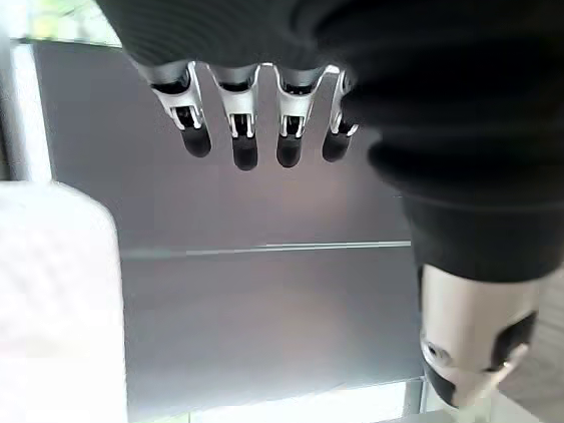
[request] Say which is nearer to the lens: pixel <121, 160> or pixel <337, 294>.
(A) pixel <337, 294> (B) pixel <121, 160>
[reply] B
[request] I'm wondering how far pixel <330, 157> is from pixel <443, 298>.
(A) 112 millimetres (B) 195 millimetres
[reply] A
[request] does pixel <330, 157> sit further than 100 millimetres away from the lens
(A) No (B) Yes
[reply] B
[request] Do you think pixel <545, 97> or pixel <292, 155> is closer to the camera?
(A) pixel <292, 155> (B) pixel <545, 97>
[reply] B
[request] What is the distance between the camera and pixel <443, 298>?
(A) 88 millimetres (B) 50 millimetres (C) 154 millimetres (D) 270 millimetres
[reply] A
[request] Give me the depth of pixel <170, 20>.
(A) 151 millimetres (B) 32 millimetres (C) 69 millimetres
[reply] C
